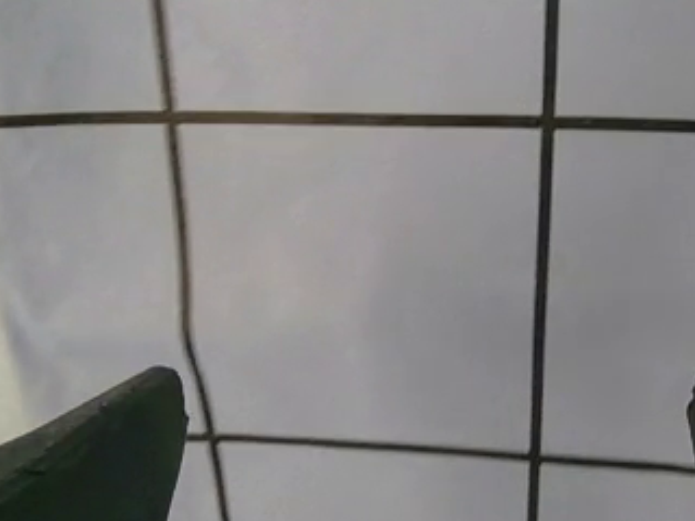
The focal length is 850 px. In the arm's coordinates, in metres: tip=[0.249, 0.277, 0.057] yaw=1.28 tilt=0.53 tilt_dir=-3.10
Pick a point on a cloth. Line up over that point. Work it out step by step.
Cloth: pixel (396, 268)
Spot straight below the gripper: (476, 279)
Offset right in the picture ≈ -0.018 m
Offset up in the picture ≈ 0.002 m
Picture right, in the arm's axes = (cos(yaw), sin(yaw)) = (cos(1.28), sin(1.28)) = (0.287, 0.958)
Picture up, in the arm's axes = (-sin(yaw), cos(yaw)) = (-0.958, 0.287)
Move = offset right * picture right + offset up * picture up = -0.018 * (0.287, 0.958) + 0.002 * (-0.958, 0.287) = (-0.007, -0.017) m
Goal = tip + move = (0.249, 0.277) + (-0.007, -0.017) = (0.242, 0.260) m
Length of the move = sqrt((-0.007)^2 + (-0.017)^2) = 0.018 m
Lined up before the move (within 0.02 m)? 0.018 < 0.02, so yes
